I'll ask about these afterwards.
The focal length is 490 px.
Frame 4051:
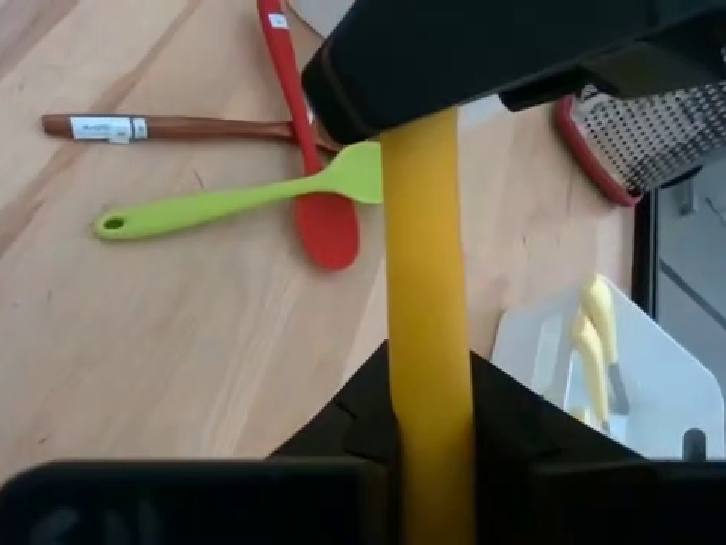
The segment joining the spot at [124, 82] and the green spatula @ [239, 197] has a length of ten centimetres.
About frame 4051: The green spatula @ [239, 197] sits twenty-nine centimetres from the camera.
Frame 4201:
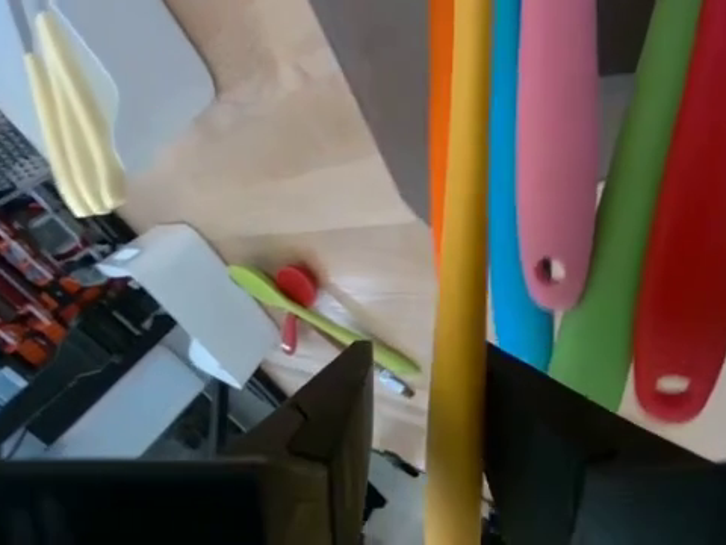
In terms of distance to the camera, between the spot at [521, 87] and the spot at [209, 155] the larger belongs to the spot at [209, 155].
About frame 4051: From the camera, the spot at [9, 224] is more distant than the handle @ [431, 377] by sixteen centimetres.
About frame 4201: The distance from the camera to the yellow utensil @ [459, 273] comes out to nine centimetres.
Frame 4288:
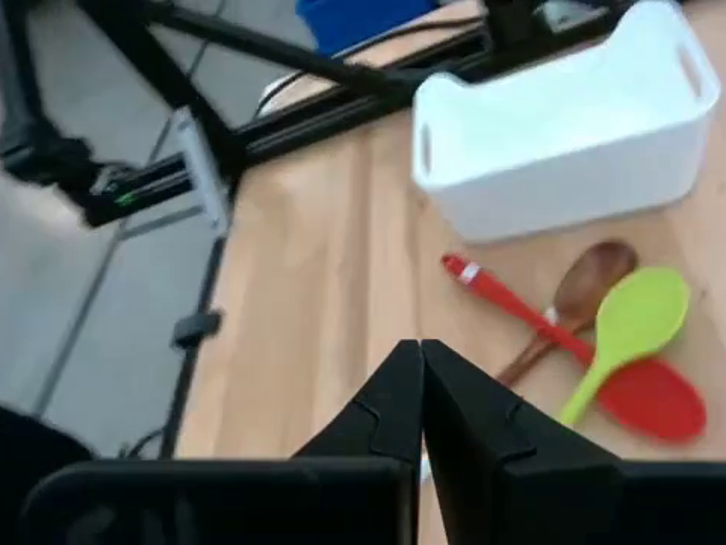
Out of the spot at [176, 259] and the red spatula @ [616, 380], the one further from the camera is the spot at [176, 259].
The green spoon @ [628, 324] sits twenty-nine centimetres from the camera.
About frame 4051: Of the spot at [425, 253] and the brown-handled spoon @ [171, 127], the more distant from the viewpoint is the brown-handled spoon @ [171, 127].
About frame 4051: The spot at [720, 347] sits two hundred fifty-two centimetres from the camera.
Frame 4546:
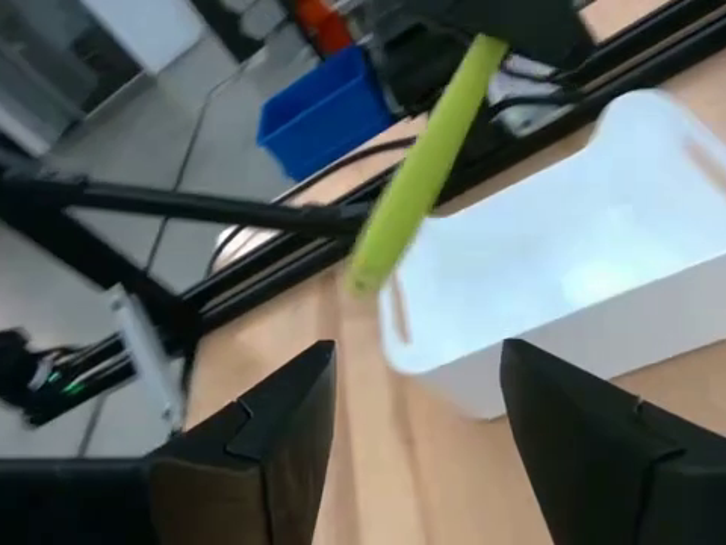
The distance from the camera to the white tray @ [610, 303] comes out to twenty-two centimetres.
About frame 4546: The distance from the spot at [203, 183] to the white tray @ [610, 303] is three hundred thirty-one centimetres.
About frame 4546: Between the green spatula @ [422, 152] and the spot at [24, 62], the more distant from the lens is the spot at [24, 62].
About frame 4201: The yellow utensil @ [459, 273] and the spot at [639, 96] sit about six centimetres from each other.
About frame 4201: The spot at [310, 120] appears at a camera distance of twenty-nine centimetres.
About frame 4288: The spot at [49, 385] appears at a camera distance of two hundred six centimetres.
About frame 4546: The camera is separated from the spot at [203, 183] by three hundred twenty-six centimetres.
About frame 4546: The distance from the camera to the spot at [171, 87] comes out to four hundred fifty-eight centimetres.
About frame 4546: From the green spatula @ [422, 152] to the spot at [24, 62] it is five hundred fifty-four centimetres.
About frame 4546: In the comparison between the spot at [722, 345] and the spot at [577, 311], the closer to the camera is the spot at [577, 311].
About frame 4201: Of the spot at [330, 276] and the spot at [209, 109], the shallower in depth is the spot at [209, 109].
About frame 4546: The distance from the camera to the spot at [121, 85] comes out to four hundred sixty-four centimetres.
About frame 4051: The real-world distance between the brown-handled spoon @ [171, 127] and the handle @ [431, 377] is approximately twenty-seven centimetres.
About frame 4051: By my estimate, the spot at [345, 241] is thirty-three centimetres from the camera.
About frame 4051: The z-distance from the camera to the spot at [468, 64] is six centimetres.
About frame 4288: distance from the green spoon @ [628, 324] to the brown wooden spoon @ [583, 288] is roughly four centimetres
